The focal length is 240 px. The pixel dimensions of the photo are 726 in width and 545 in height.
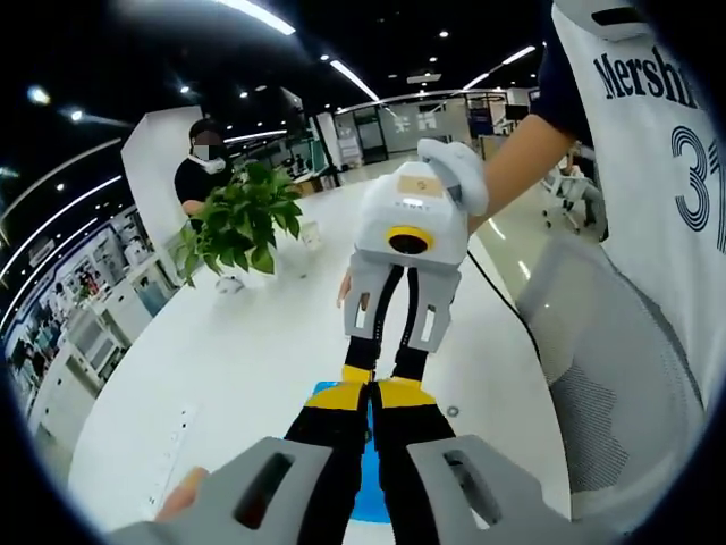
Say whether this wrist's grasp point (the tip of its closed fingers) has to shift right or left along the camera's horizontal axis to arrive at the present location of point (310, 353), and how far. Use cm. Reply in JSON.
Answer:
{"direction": "left", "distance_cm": 10.3}

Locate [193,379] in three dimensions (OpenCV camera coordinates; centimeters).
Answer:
(-37.6, 23.1, 38.1)

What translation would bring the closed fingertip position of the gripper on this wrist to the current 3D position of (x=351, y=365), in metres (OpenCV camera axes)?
(-0.014, 0.006, 0.044)

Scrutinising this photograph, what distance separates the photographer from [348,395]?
0.096m

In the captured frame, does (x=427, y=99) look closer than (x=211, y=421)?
No

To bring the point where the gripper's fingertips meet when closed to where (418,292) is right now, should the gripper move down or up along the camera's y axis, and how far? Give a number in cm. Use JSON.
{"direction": "up", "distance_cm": 4.5}

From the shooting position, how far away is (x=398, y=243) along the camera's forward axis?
13.5cm

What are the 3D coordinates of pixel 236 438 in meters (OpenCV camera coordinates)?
(-0.200, 0.256, 0.263)

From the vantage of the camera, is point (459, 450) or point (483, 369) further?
point (483, 369)

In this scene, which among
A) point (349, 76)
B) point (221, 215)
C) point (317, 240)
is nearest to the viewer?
point (221, 215)

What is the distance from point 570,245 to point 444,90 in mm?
6248

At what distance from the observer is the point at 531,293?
344mm

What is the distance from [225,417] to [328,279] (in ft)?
1.321

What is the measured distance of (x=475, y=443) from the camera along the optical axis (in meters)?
0.051

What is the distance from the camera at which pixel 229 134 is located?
4190mm

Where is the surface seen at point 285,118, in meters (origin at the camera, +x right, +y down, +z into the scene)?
(-0.564, -1.083, 1.347)

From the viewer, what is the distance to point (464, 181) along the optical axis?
126 mm

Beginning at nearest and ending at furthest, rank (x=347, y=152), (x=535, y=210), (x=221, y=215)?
(x=221, y=215) → (x=535, y=210) → (x=347, y=152)

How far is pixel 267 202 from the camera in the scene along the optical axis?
513 mm

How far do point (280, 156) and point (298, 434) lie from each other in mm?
6674

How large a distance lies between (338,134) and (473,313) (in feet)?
20.919

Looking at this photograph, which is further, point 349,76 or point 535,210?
point 349,76

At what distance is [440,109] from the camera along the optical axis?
4643 mm

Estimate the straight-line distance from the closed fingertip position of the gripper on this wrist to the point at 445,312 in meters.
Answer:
0.077

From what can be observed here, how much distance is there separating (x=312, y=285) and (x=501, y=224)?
2.431m

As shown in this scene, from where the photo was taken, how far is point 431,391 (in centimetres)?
28.7

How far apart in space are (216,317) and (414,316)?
0.626 metres
